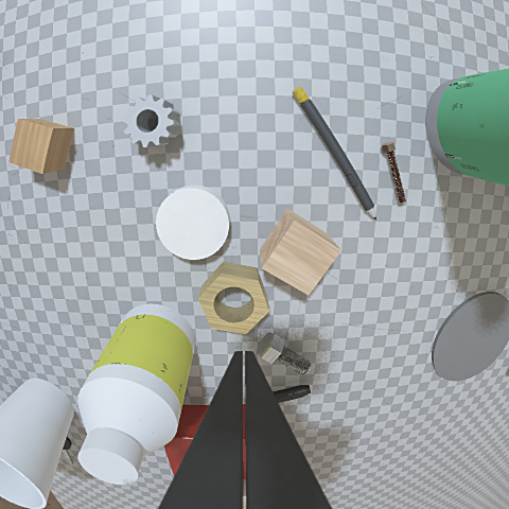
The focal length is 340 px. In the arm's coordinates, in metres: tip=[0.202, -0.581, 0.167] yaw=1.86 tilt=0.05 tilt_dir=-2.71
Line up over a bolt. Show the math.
Bolt: pixel (277, 351)
Where the gripper would land: (244, 283)
Error right in the picture ≈ 0.022 m
Error up in the picture ≈ -0.041 m
Picture right, in the arm's axes = (cos(yaw), sin(yaw)) = (cos(1.86), sin(1.86)) = (-0.285, 0.958)
Picture up, in the arm's axes = (-sin(yaw), cos(yaw)) = (-0.958, -0.285)
Move = error right × picture right + error up × picture up = 0.022 × (-0.285, 0.958) + (-0.041) × (-0.958, -0.285) = (0.033, 0.033) m
Goal = tip + move = (0.202, -0.581) + (0.033, 0.033) = (0.235, -0.548) m
Length of the move = √(0.033² + 0.033²) = 0.047 m
Lined up before moving (within 0.02 m)? 0.047 ≥ 0.02, so no
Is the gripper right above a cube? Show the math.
Cube: pixel (298, 252)
Where the gripper would land: (244, 283)
Error right in the picture ≈ 0.030 m
Error up in the picture ≈ 0.033 m
Picture right, in the arm's axes = (cos(yaw), sin(yaw)) = (cos(1.86), sin(1.86)) = (-0.285, 0.958)
Picture up, in the arm's axes = (-sin(yaw), cos(yaw)) = (-0.958, -0.285)
Move = error right × picture right + error up × picture up = 0.030 × (-0.285, 0.958) + 0.033 × (-0.958, -0.285) = (-0.040, 0.019) m
Goal = tip + move = (0.202, -0.581) + (-0.040, 0.019) = (0.162, -0.562) m
Length of the move = √((-0.040)² + 0.019²) = 0.044 m
Lined up (within 0.02 m)? 0.044 ≥ 0.02, so no
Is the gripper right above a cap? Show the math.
Cap: pixel (193, 222)
Where the gripper would land: (244, 283)
Error right in the picture ≈ -0.029 m
Error up in the picture ≈ 0.045 m
Picture right, in the arm's axes = (cos(yaw), sin(yaw)) = (cos(1.86), sin(1.86)) = (-0.285, 0.958)
Picture up, in the arm's axes = (-sin(yaw), cos(yaw)) = (-0.958, -0.285)
Move = error right × picture right + error up × picture up = -0.029 × (-0.285, 0.958) + 0.045 × (-0.958, -0.285) = (-0.035, -0.041) m
Goal = tip + move = (0.202, -0.581) + (-0.035, -0.041) = (0.167, -0.622) m
Length of the move = √((-0.035)² + (-0.041)²) = 0.054 m
Lined up (within 0.02 m)? 0.054 ≥ 0.02, so no
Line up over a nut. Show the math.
Nut: pixel (230, 314)
Where the gripper would land: (244, 283)
Error right in the picture ≈ -0.008 m
Error up in the picture ≈ -0.017 m
Picture right, in the arm's axes = (cos(yaw), sin(yaw)) = (cos(1.86), sin(1.86)) = (-0.285, 0.958)
Picture up, in the arm's axes = (-sin(yaw), cos(yaw)) = (-0.958, -0.285)
Move = error right × picture right + error up × picture up = -0.008 × (-0.285, 0.958) + (-0.017) × (-0.958, -0.285) = (0.019, -0.003) m
Goal = tip + move = (0.202, -0.581) + (0.019, -0.003) = (0.221, -0.584) m
Length of the move = √(0.019² + (-0.003)²) = 0.019 m
Lined up before moving (within 0.02 m)? 0.019 < 0.02, so yes
